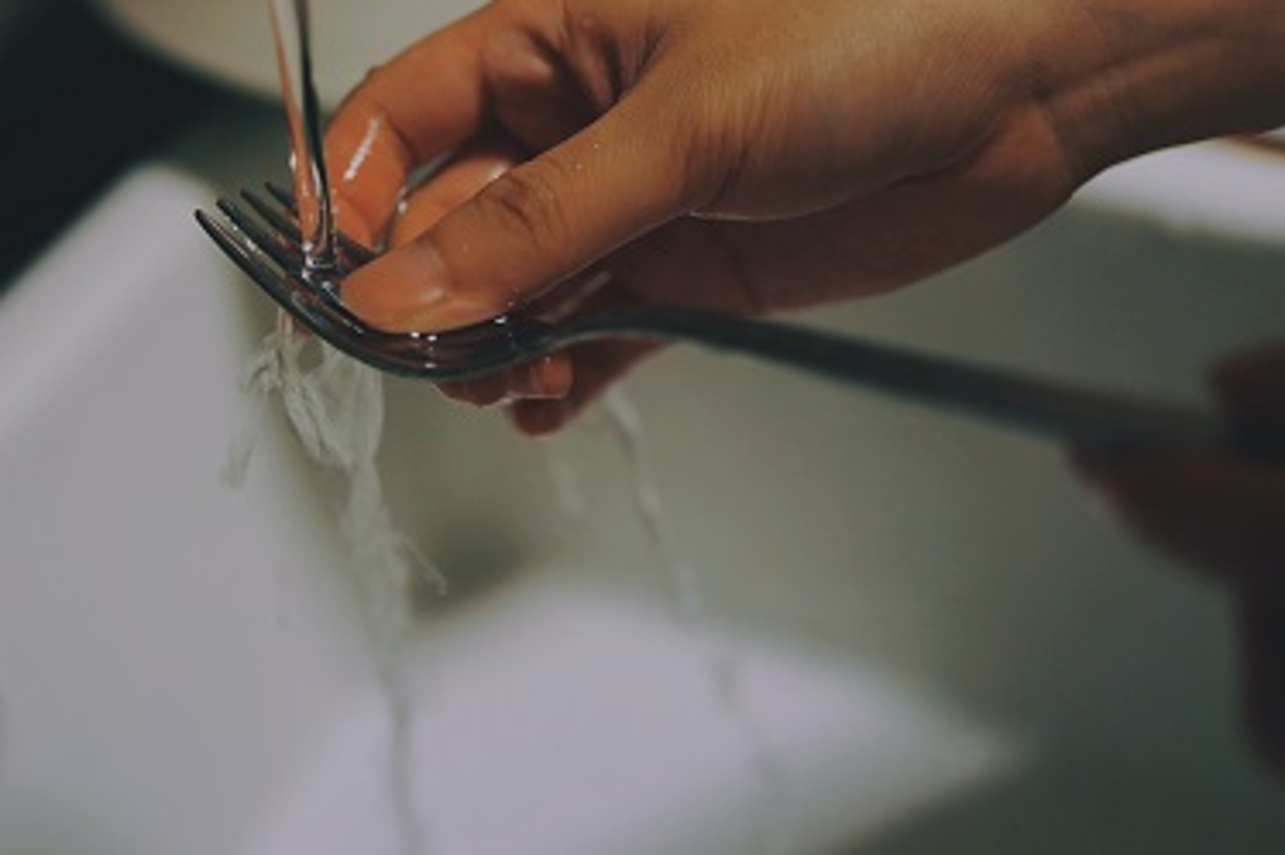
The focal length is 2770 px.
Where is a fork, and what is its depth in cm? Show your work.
Position in the image: (764, 341)
Endpoints: (197, 218), (1228, 434)
Span in pixels = √((1228 − 197)² + (434 − 218)²) = 1053 px
Actual span ≈ 18.7 cm
Distance from the camera = focal length × actual span ÷ span in pixels = 2770 × 18.7 ÷ 1053 = 49.2 cm
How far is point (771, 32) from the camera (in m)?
0.506
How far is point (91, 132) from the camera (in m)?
0.703
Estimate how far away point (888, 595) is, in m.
0.683
